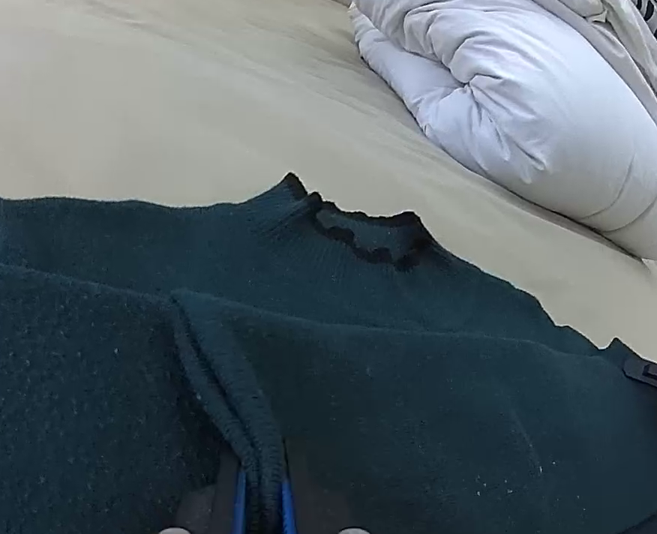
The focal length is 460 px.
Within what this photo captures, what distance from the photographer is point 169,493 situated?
96 mm

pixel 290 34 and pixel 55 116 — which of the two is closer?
pixel 55 116

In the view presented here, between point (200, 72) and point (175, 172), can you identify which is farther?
point (200, 72)

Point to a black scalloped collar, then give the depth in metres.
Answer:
(356, 236), 0.238 metres

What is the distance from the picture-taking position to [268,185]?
258 mm

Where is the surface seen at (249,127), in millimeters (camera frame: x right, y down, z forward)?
(-53, -99, 310)

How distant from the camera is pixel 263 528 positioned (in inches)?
3.79

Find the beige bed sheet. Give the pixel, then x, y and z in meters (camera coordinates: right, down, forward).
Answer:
(79, 67), at (-0.171, -0.151, 0.275)

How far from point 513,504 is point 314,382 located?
0.097 meters

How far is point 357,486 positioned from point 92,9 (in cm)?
52.6

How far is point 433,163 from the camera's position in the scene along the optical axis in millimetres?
452

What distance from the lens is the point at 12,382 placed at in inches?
3.72

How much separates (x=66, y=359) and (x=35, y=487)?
38 millimetres

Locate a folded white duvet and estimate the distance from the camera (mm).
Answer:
[506, 75], 446 mm

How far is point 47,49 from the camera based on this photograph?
280 mm

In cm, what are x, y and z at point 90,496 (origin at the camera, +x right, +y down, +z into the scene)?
(-5.5, 5.3, 8.6)

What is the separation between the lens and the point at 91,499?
8.6cm

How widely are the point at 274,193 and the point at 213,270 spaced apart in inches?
2.86

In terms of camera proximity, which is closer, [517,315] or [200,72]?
[517,315]

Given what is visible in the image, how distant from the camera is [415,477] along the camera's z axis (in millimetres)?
140
